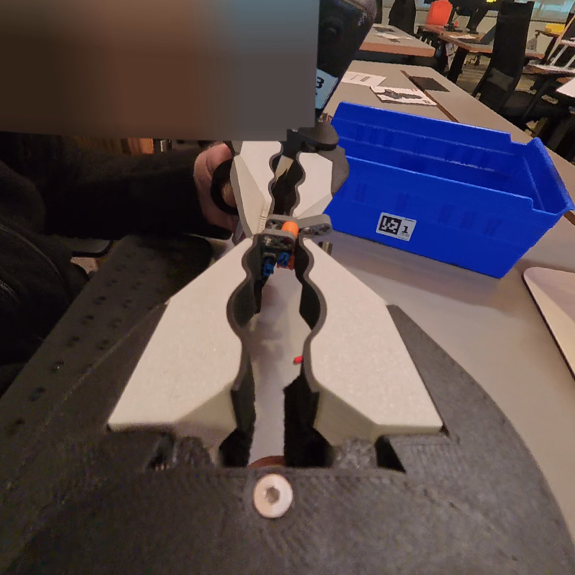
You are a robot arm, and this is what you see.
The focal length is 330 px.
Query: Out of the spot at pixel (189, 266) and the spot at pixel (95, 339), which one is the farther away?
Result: The spot at pixel (189, 266).
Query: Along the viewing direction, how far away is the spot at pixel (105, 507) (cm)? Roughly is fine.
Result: 5 cm.
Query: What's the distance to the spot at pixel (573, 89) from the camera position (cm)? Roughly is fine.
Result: 34 cm.
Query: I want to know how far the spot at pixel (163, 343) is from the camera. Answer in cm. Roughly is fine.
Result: 8 cm.
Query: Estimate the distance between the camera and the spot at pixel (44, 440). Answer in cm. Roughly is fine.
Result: 6 cm.
